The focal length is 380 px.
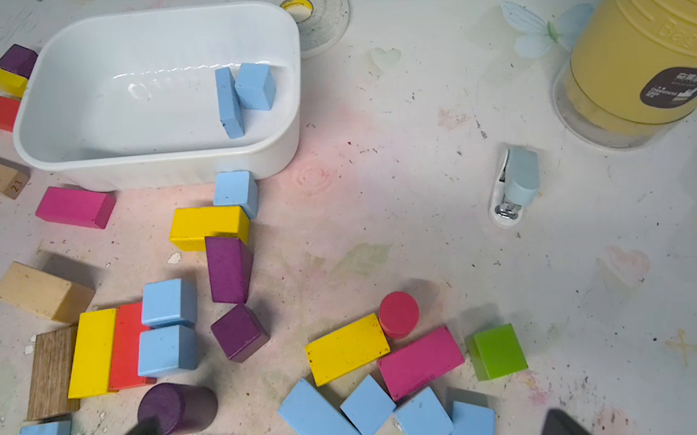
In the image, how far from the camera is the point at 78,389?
0.288 meters

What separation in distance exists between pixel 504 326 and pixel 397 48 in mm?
299

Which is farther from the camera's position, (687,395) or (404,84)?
(404,84)

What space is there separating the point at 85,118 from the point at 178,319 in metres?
0.245

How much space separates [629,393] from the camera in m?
0.290

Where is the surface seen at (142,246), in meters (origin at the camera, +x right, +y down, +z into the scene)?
(-0.189, 0.025, 0.347)

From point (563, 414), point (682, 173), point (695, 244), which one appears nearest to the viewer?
point (563, 414)

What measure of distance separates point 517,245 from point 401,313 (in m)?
0.128

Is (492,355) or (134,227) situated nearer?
(492,355)

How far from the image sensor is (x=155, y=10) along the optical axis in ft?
1.240

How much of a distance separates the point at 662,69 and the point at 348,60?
0.918ft

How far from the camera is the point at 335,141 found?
38.4 cm

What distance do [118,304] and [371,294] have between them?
0.219 meters

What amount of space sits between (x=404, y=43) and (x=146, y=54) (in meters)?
0.286

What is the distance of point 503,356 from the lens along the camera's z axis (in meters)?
0.273

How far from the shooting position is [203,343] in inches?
12.29

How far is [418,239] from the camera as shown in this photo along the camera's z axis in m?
0.341

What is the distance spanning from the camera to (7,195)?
36.4cm

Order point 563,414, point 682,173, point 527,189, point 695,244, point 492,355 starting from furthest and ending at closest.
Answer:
point 682,173 → point 695,244 → point 527,189 → point 492,355 → point 563,414

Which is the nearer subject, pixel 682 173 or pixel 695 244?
pixel 695 244

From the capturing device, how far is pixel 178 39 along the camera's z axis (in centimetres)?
40.0

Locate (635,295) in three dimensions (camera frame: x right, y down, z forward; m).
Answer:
(0.237, 0.060, 0.318)

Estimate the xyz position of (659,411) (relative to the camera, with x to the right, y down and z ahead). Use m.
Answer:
(0.230, 0.134, 0.285)
